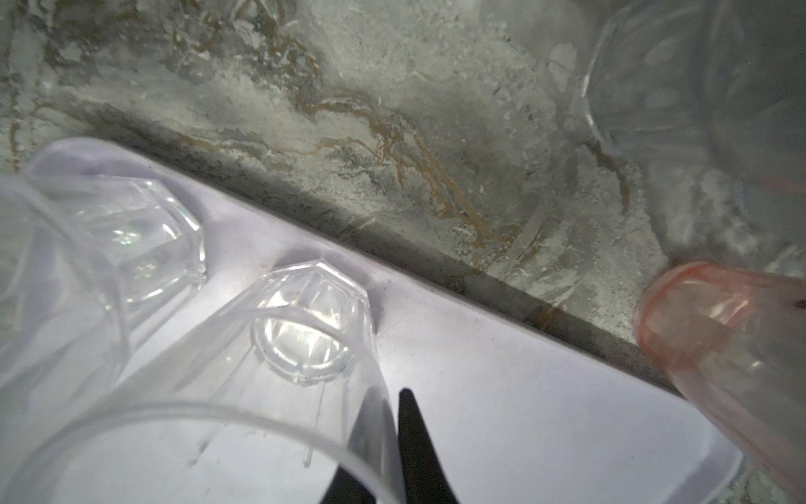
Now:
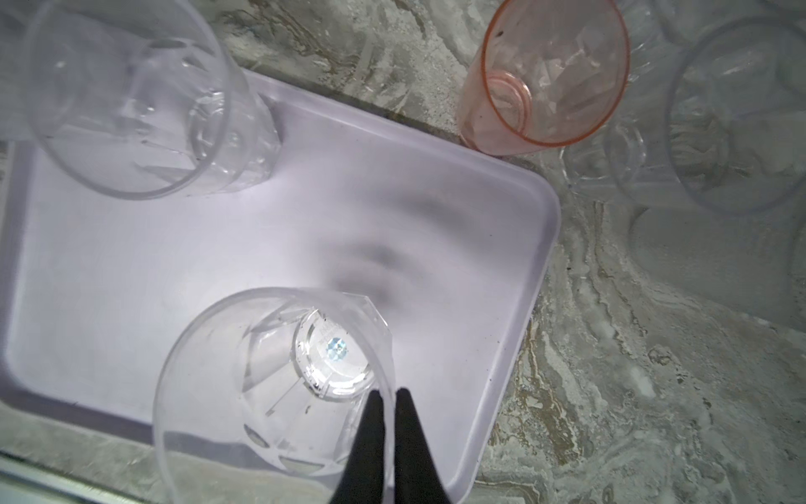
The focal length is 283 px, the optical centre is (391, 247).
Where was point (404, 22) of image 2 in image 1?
[600, 187]
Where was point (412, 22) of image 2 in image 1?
[613, 188]
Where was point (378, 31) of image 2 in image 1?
[559, 196]
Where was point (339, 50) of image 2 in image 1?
[495, 217]
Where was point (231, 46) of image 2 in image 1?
[336, 193]
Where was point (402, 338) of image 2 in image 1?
out of view
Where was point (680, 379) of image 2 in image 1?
out of view
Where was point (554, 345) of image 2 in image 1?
out of view
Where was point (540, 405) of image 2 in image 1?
out of view
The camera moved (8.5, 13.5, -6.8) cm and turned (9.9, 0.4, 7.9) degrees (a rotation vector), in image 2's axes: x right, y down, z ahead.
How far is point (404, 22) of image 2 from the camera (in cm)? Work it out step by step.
Same point in image 1: (600, 187)
Lens distortion: small, but non-square pixels can throw off triangulation
Estimated depth ≈ 20.4 cm
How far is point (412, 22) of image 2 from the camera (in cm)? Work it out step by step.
Same point in image 1: (613, 188)
Lens distortion: small, but non-square pixels can throw off triangulation
Estimated depth ≈ 20.5 cm
